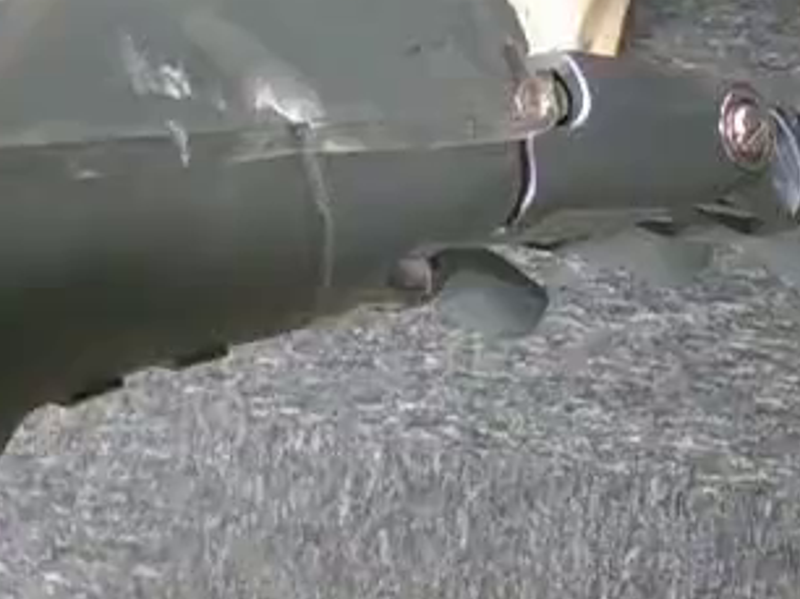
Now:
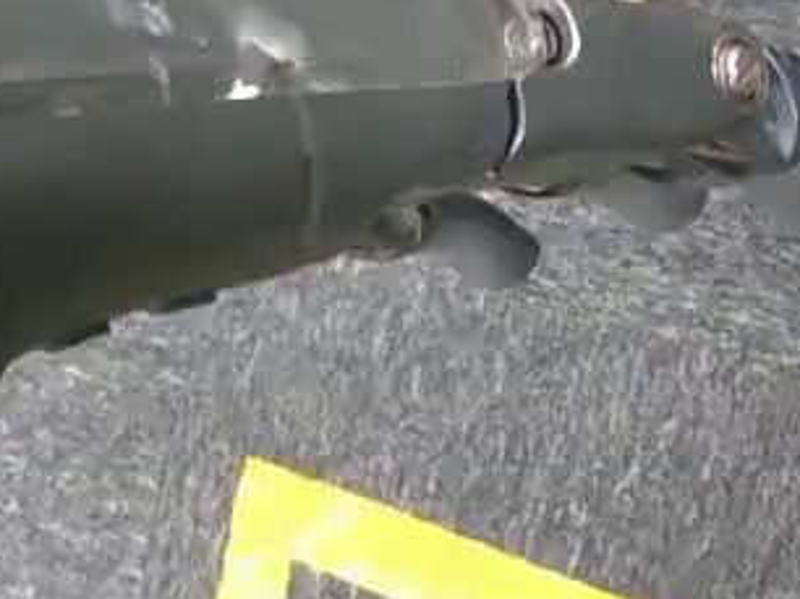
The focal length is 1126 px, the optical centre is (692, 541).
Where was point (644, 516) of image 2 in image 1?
out of view
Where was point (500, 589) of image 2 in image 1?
out of view
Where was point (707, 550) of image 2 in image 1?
out of view
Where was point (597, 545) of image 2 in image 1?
out of view
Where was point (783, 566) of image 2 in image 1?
out of view
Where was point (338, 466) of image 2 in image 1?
out of view
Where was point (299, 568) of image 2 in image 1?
out of view
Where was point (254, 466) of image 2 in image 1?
out of view
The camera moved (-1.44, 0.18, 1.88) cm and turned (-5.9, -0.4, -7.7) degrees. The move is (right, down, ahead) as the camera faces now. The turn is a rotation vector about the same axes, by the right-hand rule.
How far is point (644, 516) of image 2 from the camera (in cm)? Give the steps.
Match in image 1: out of view, so can't triangulate
Depth by eye ~ 63.7 cm
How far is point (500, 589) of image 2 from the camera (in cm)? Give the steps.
Match in image 1: out of view, so can't triangulate
Depth by eye ~ 66.4 cm
